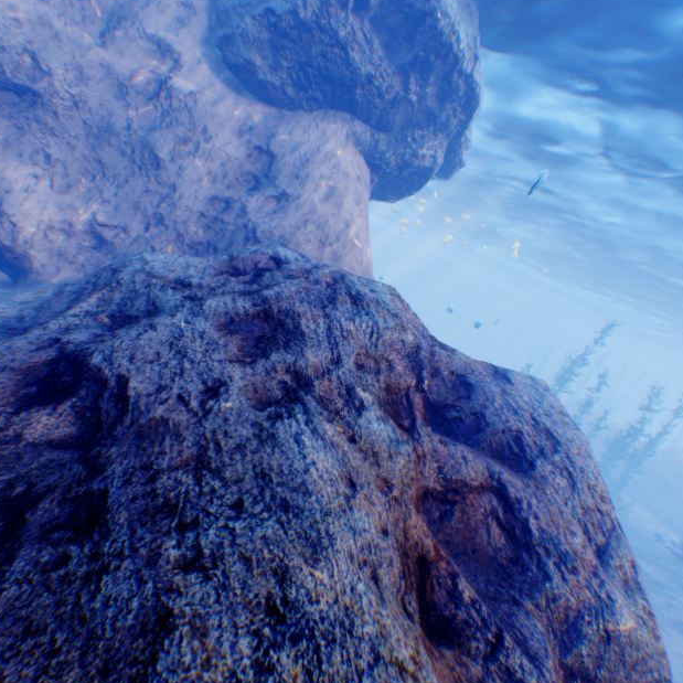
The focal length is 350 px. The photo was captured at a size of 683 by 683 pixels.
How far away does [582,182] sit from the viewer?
50.0ft

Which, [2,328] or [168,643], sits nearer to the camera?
[168,643]

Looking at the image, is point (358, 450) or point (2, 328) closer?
point (358, 450)

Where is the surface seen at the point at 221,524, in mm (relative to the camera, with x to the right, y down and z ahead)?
(-659, 1002, 1913)

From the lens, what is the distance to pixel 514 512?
11.1ft

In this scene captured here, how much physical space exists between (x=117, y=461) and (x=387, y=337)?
2.74 metres

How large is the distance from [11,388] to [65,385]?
0.44 m

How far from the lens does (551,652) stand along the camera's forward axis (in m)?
2.61

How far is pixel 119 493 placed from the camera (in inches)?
83.4

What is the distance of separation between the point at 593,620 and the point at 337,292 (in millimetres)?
3904

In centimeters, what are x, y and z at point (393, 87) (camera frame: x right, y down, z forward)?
(121, -594, 835)

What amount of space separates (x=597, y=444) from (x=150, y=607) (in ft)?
108

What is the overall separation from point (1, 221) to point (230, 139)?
4.75 meters

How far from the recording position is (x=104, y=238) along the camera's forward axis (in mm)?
7558

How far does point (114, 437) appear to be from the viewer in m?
2.70

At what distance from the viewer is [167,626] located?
1368mm

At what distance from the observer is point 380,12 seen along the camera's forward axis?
791 centimetres

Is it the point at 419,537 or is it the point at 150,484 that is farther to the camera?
the point at 419,537

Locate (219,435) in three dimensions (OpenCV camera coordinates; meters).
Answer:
(-0.90, 0.69, 2.57)

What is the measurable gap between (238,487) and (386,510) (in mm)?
1040

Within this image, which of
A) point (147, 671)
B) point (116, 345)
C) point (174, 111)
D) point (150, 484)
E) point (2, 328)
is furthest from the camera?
point (174, 111)

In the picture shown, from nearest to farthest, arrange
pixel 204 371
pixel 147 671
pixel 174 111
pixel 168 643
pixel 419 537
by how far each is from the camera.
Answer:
pixel 147 671 < pixel 168 643 < pixel 419 537 < pixel 204 371 < pixel 174 111

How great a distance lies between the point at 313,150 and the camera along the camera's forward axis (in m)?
8.41
